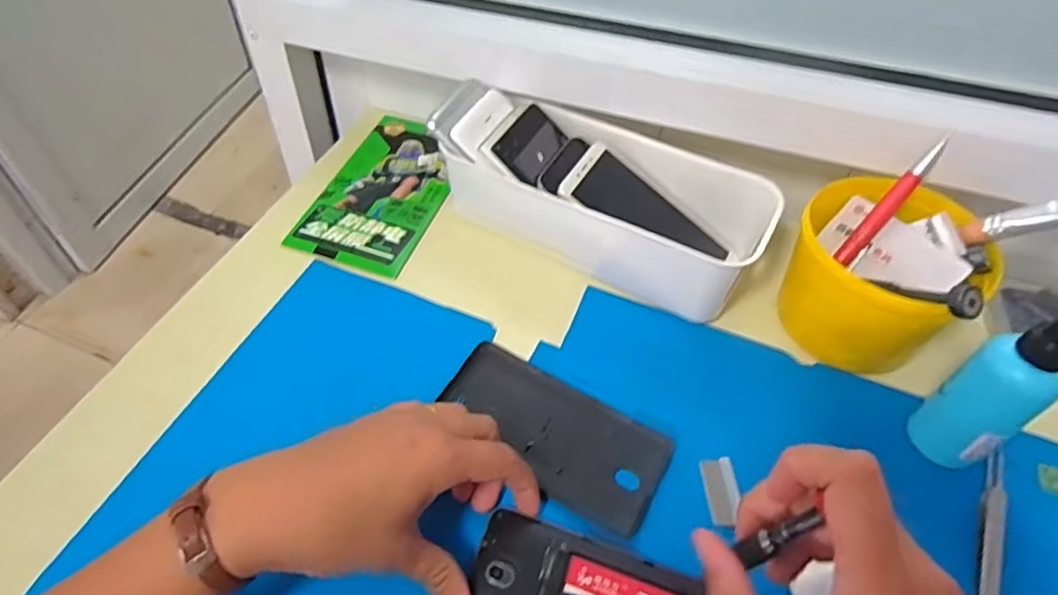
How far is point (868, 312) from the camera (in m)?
0.37
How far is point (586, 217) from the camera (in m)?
0.45
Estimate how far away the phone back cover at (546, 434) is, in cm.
39.7
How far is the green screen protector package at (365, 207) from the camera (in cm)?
56.3
